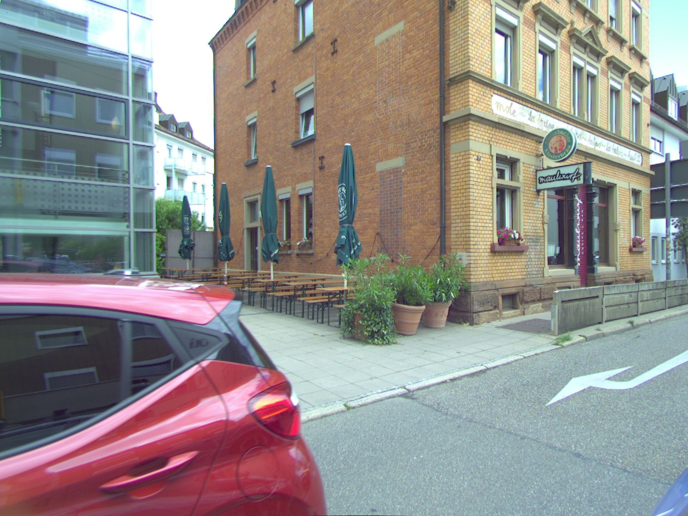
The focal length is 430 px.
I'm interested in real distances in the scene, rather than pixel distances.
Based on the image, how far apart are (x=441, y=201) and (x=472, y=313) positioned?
97.0 inches

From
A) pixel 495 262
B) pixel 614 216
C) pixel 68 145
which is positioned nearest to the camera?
pixel 495 262

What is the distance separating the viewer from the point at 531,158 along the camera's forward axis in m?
10.4

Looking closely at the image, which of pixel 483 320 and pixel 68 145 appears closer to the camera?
pixel 483 320

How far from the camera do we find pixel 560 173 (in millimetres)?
10207

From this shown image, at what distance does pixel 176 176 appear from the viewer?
149ft

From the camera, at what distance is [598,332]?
802 centimetres

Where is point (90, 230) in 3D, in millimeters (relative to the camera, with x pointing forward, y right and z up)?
(8685, -5030, 532)

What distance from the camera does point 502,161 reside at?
10.1 m

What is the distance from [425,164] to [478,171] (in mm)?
1356

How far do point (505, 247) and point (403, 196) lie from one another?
2.73 m

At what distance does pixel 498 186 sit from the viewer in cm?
954

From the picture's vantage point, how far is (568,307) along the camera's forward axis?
8.00 metres

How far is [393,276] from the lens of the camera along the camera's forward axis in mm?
7785

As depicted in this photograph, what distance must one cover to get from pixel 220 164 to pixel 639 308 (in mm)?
17406

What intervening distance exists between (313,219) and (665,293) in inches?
405

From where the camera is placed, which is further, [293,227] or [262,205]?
[293,227]

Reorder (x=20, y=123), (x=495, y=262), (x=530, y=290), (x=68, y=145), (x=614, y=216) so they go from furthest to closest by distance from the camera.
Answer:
(x=614, y=216) > (x=68, y=145) > (x=530, y=290) > (x=495, y=262) > (x=20, y=123)

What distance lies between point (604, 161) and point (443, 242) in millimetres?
7370

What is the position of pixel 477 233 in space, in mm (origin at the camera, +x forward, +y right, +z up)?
(9126, 2906, 511)

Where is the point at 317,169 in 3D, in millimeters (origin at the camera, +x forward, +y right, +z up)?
(13716, -841, 2742)

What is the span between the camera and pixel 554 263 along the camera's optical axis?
11499mm

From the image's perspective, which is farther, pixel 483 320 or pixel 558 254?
pixel 558 254
